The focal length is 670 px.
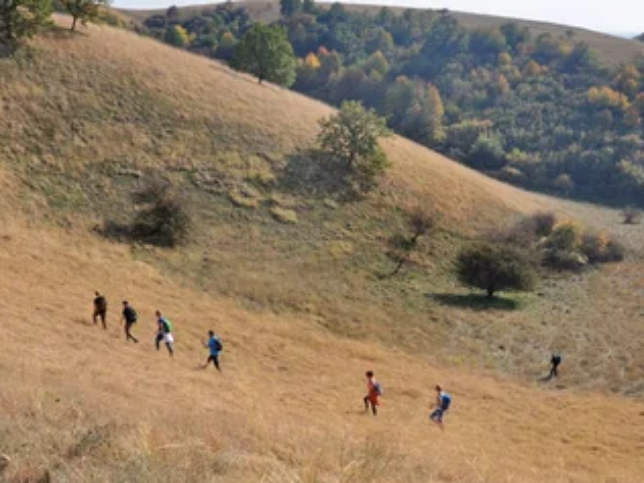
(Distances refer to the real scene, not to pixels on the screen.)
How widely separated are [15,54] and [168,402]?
39.2 meters

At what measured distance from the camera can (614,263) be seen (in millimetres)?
47253

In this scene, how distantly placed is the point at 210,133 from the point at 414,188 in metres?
15.0

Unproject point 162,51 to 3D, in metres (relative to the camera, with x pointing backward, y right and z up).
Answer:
(-56.58, -13.95, 16.52)

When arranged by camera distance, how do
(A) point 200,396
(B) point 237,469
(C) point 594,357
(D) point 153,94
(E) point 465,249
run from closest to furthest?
(B) point 237,469
(A) point 200,396
(C) point 594,357
(E) point 465,249
(D) point 153,94

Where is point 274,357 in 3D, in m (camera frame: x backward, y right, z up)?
(-25.49, -1.83, -4.33)

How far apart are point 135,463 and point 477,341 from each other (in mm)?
27641

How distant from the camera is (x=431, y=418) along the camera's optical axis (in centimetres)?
2202

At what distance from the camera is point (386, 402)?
23287 millimetres

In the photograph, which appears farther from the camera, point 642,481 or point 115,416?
point 642,481

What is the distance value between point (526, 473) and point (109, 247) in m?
23.6

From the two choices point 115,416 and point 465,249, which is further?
point 465,249

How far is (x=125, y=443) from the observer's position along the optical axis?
7341 millimetres

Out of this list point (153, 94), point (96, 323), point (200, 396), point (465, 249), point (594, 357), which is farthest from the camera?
point (153, 94)

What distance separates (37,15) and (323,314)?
1241 inches

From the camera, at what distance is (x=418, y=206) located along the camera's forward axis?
1785 inches

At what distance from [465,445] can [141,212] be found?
911 inches

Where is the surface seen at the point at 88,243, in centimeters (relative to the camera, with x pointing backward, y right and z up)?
(-3265, -1158, -8)

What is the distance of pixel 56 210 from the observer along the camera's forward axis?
34533 millimetres

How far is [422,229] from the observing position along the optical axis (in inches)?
1686

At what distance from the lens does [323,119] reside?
52.9m

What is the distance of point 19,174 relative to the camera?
36175 mm

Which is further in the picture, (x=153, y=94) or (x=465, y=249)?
(x=153, y=94)
